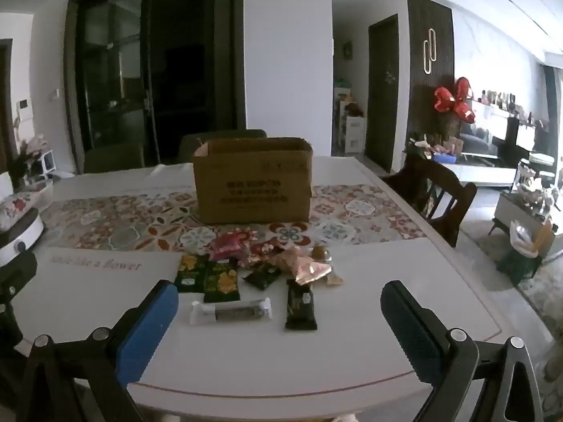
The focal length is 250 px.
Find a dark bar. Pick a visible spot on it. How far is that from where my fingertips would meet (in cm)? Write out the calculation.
Where the fingertips would meet: pixel (282, 276), depth ≈ 12.9 cm
Dark bar: pixel (301, 305), depth ≈ 31.1 cm
Forward = object depth − fingertip depth = 31.1 − 12.9 = 18.2 cm
Right of the fingertips ≈ 2.7 cm
Down from the fingertips ≈ 9.3 cm
Total distance = √(forward² + right² + down²) = √(18.2² + 2.7² + 9.3²) = 20.6 cm
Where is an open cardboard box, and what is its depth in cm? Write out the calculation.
Pixel: (252, 180)
Edge pixels: (194, 181), (311, 179)
Size in pixels = √((311 − 194)² + (181 − 179)²) = 117 px
Real size ≈ 22.9 cm
Distance from the camera = focal length × real size / size in pixels = 250 × 22.9 / 117 = 48.9 cm
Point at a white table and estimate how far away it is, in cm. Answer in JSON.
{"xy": [376, 333], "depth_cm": 26.9}
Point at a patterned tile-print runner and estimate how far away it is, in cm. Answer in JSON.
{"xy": [116, 225], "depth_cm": 51.5}
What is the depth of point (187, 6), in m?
1.294
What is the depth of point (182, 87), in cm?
159.7
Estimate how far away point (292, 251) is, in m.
0.374
